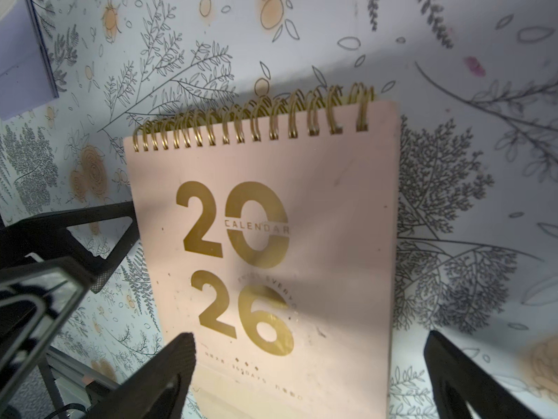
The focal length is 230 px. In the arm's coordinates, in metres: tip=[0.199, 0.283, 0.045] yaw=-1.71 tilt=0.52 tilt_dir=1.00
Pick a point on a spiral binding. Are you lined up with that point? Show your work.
Spiral binding: pixel (269, 103)
Going straight down, the gripper lands at: (318, 328)
Offset right in the image ≈ -0.039 m
Offset up in the image ≈ 0.092 m
Image right, in the arm's axes = (cos(yaw), sin(yaw)) = (cos(-1.71), sin(-1.71)) = (-0.139, -0.990)
Image up, in the arm's axes = (-sin(yaw), cos(yaw)) = (0.990, -0.139)
Move = offset right · image right + offset up · image up = -0.039 · (-0.139, -0.990) + 0.092 · (0.990, -0.139) = (0.097, 0.026) m
New position = tip + move = (0.199, 0.283) + (0.097, 0.026) = (0.296, 0.309) m
Distance to move = √(0.097² + 0.026²) = 0.100 m
Lined up (within 0.02 m)? 0.100 ≥ 0.02, so no
